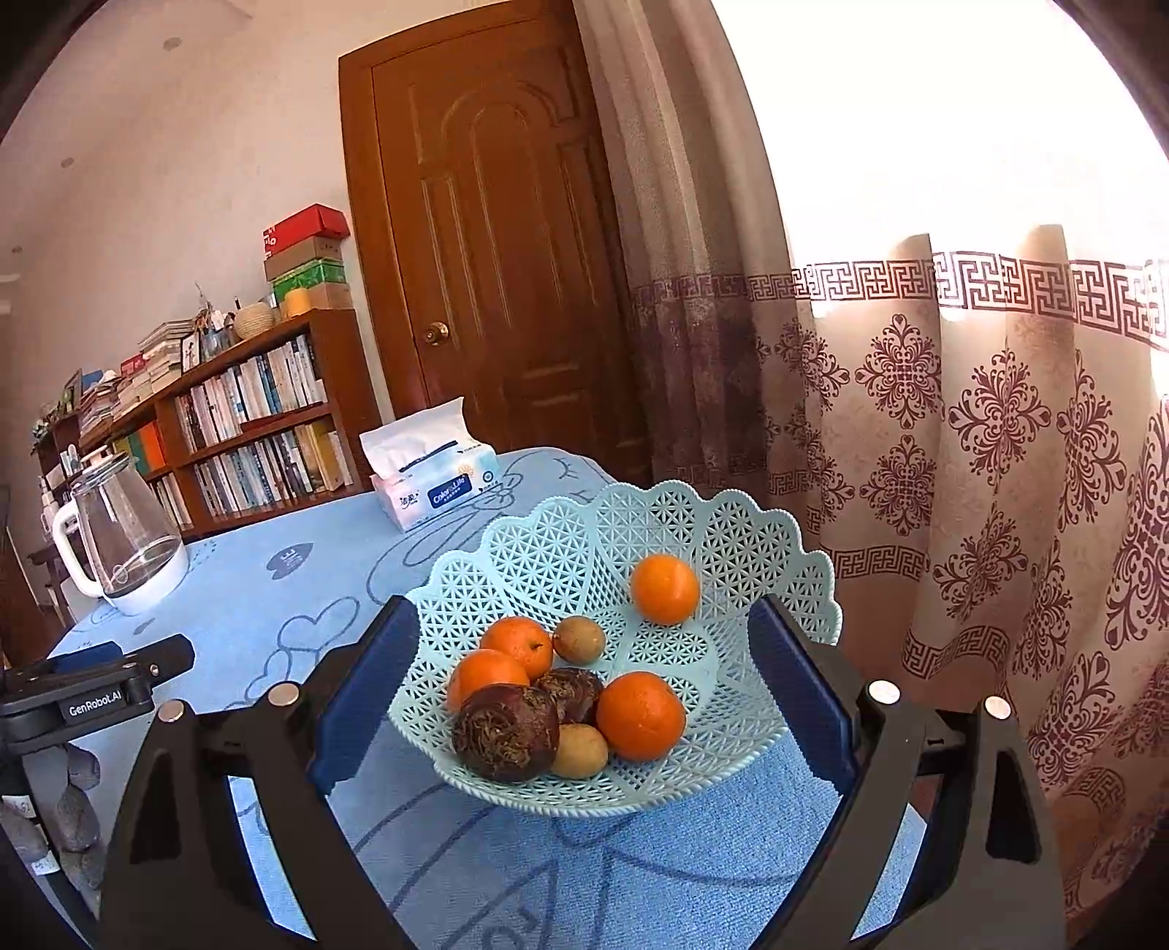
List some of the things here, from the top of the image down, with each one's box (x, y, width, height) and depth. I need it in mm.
- brown wooden door: [340, 0, 310, 484]; 1147 mm
- red box: [264, 204, 86, 55]; 974 mm
- green box: [273, 259, 74, 45]; 1042 mm
- wooden bookshelf: [79, 310, 301, 230]; 1175 mm
- tissue pack: [360, 398, 139, 133]; 458 mm
- book: [308, 419, 36, 72]; 1156 mm
- light blue plastic basket: [389, 481, 453, 337]; 295 mm
- orange fruit: [630, 553, 70, 73]; 237 mm
- orange fruit: [480, 616, 73, 64]; 215 mm
- small brown potato: [553, 616, 53, 48]; 223 mm
- orange fruit: [446, 649, 84, 63]; 178 mm
- dark red beetroot: [533, 667, 70, 57]; 190 mm
- orange fruit: [595, 671, 91, 90]; 161 mm
- dark red beetroot: [452, 684, 107, 99]; 141 mm
- small brown potato: [550, 724, 59, 55]; 154 mm

